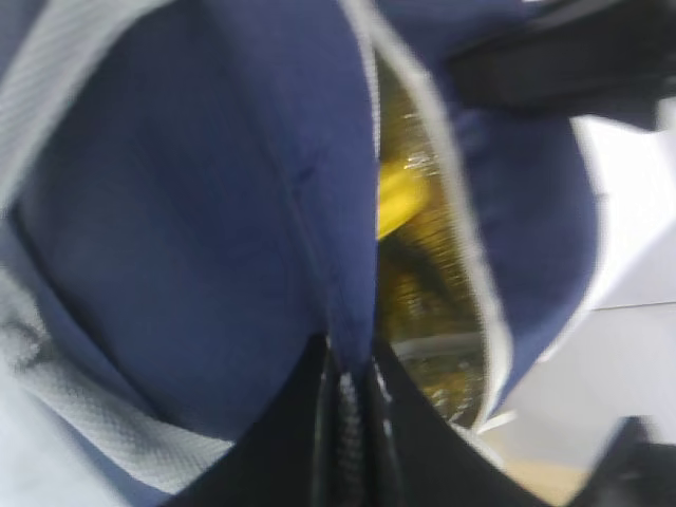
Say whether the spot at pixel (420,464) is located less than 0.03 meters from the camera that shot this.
no
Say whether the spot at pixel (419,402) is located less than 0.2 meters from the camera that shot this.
yes
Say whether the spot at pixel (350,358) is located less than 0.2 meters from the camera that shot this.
yes
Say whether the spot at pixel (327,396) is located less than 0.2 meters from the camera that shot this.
yes
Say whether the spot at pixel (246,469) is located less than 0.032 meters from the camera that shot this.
no
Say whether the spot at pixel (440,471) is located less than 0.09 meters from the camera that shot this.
yes
